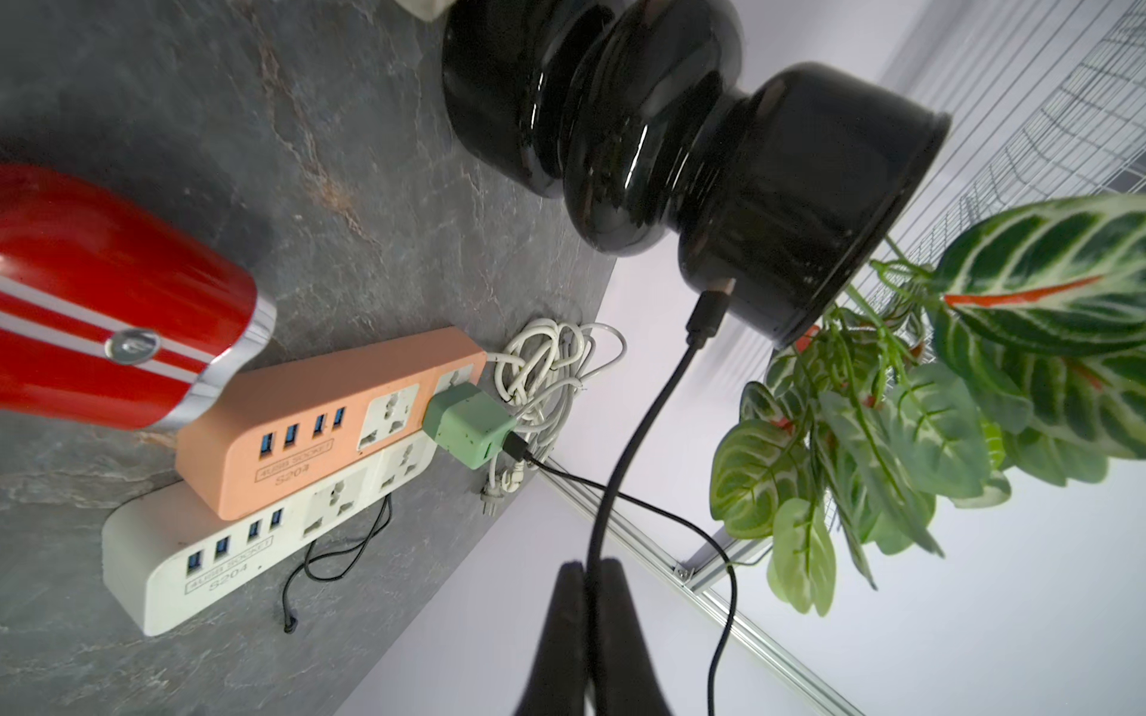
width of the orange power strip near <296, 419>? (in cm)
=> 5.7
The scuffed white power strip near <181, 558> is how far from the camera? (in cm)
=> 15.6
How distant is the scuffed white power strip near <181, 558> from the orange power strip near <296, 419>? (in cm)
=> 6.2
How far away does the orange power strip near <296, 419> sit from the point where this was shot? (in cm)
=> 16.8
